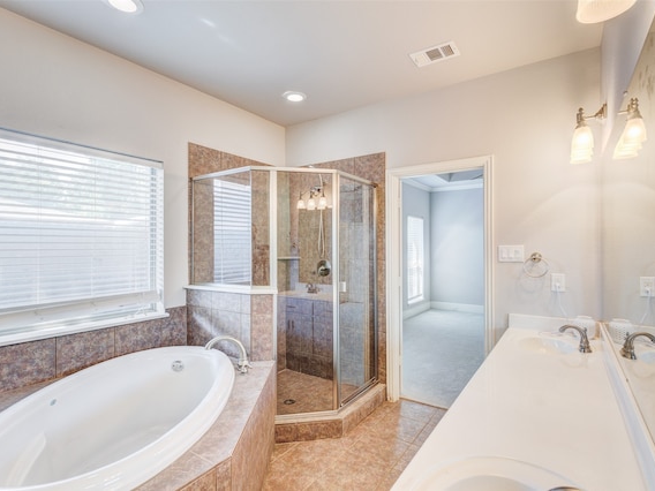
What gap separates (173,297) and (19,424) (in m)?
1.19

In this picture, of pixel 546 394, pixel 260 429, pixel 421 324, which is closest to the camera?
pixel 546 394

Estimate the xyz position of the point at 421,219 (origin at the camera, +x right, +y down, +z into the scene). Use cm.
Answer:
(198, -54, 684)

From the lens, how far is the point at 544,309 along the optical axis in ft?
7.34

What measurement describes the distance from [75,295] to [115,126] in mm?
1172

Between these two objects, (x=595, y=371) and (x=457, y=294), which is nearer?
(x=595, y=371)

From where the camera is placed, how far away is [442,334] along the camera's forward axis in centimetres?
516

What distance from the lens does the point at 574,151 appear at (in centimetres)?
199

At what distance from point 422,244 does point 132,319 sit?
5762 mm

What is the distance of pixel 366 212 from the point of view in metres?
3.00

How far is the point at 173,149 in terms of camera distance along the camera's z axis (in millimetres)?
2611

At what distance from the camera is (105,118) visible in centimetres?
222

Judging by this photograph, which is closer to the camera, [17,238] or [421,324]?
[17,238]

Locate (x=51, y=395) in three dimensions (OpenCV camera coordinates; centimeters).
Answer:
(-144, 79, 171)

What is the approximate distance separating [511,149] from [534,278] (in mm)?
943

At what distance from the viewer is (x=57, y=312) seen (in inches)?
79.6

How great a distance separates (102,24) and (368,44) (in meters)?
1.62

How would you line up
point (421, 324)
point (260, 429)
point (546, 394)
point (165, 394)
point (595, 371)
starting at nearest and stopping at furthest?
1. point (546, 394)
2. point (595, 371)
3. point (260, 429)
4. point (165, 394)
5. point (421, 324)

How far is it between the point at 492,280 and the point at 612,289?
0.80 m

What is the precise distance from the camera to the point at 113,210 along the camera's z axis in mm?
2283

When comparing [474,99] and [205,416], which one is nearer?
[205,416]

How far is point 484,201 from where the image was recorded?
2.50 meters

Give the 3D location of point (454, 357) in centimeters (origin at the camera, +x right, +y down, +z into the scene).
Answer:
(159, 140, 405)
